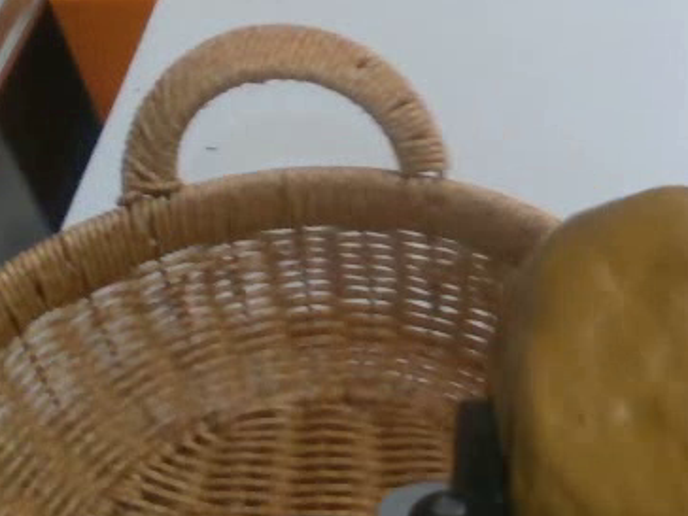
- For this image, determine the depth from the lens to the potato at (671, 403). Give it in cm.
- approximately 14.1 cm
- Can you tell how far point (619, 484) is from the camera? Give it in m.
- approximately 0.137 m
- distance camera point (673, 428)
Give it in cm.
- approximately 13.9 cm
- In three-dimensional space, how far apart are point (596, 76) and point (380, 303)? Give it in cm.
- approximately 18.8 cm
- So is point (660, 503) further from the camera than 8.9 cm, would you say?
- yes
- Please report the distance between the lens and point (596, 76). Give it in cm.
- approximately 52.6 cm
